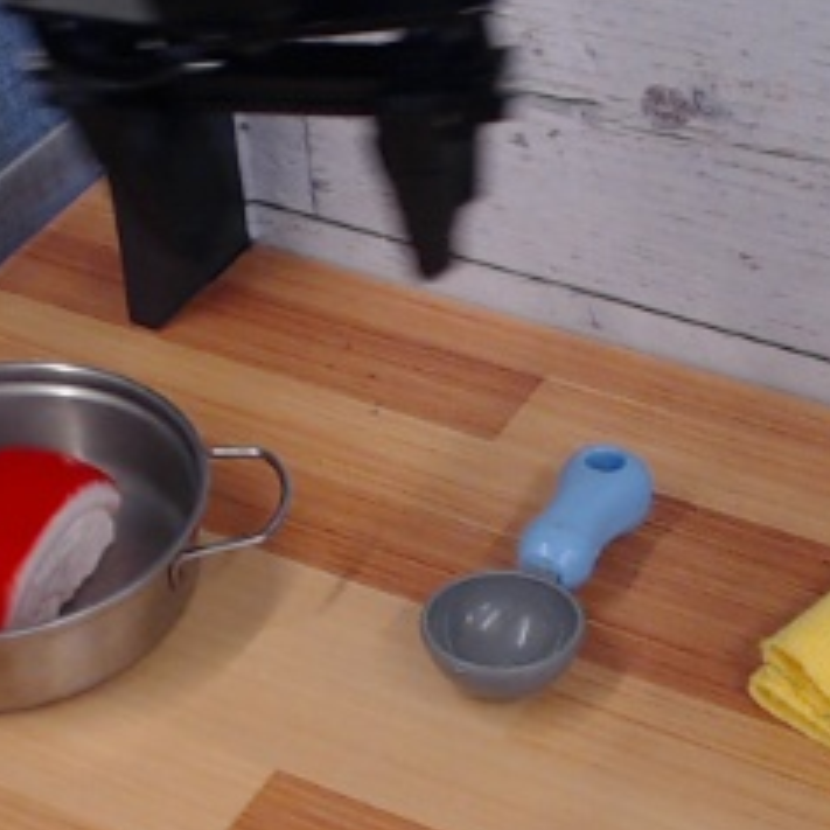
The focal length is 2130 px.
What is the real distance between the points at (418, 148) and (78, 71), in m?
0.07
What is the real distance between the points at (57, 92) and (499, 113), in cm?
8.8
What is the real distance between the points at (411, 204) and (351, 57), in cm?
3.1
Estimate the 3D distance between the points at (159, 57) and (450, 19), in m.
0.07
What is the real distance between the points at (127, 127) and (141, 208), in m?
0.02
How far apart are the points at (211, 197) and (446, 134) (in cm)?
7.9
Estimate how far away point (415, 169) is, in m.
0.42
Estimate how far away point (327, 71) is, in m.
0.42
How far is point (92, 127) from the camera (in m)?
0.43
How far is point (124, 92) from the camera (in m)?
0.42
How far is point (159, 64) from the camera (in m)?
0.42
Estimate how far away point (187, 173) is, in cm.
45.5
